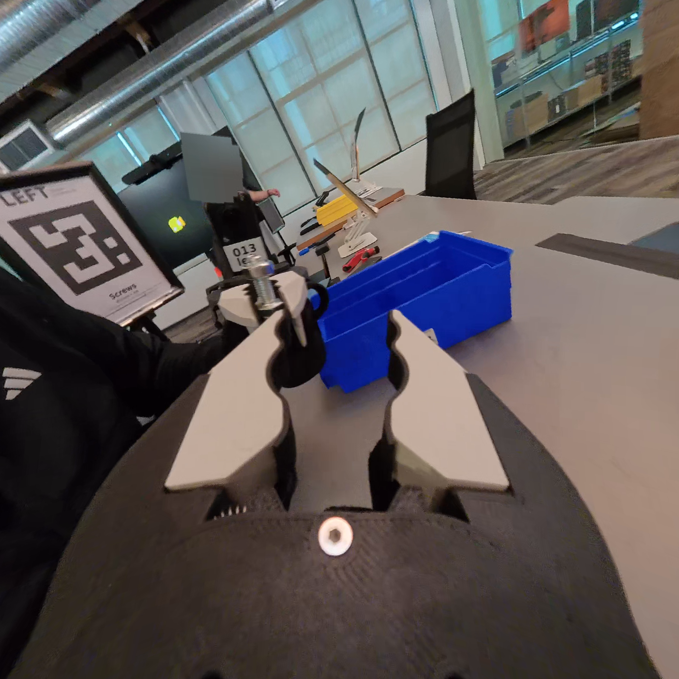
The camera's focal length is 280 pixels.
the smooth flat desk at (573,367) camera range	304 mm
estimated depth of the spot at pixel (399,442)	70 mm
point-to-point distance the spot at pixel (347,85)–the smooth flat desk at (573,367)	5453 mm
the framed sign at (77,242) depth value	578 mm
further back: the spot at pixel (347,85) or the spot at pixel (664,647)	the spot at pixel (347,85)
